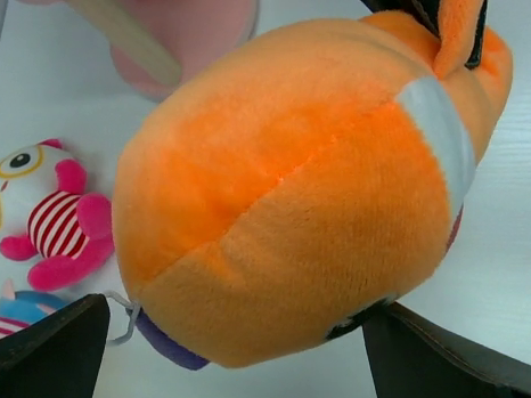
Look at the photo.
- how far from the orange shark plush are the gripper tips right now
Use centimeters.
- Around 6.2cm.
